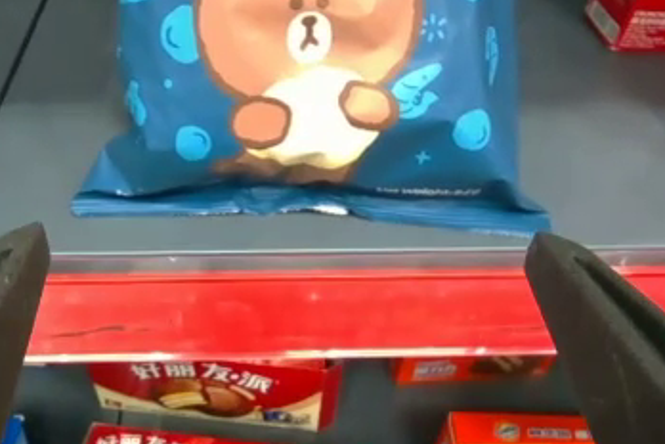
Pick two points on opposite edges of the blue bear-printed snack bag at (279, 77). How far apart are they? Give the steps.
Real size ~ 16.7 cm
Edge pixels: (125, 77), (514, 77)
Size in the image = 514 - 125 = 389 px
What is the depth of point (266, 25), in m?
0.236
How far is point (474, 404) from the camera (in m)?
0.674
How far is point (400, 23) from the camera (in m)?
0.239
